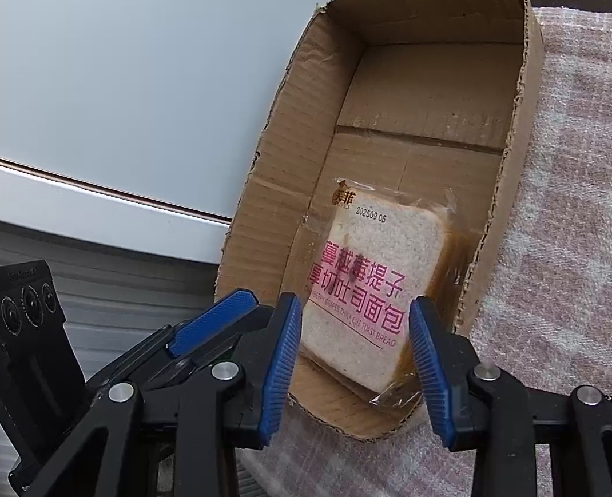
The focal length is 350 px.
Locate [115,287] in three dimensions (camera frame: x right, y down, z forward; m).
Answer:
(-0.244, 0.054, 0.402)

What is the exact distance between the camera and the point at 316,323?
0.706ft

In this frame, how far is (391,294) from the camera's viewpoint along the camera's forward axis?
0.166 metres

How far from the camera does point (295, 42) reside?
0.296m

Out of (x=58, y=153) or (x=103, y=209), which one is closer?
(x=58, y=153)

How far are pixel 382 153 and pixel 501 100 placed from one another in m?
0.093

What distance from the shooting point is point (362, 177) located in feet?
0.822

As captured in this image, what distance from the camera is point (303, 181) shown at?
10.90 inches

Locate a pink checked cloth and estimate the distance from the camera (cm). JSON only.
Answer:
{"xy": [607, 140], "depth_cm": 13.1}

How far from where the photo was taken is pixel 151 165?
0.867 feet

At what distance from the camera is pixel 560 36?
14.7cm

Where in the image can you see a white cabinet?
[62,26]

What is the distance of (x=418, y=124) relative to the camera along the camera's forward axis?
217 millimetres

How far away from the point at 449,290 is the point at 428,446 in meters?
0.107

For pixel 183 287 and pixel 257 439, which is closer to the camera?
pixel 257 439

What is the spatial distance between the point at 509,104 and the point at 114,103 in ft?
0.906

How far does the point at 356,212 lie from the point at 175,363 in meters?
0.123

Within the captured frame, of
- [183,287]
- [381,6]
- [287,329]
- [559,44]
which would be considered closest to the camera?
[287,329]

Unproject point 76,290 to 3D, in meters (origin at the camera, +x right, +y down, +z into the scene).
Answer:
(-0.282, 0.058, 0.364)
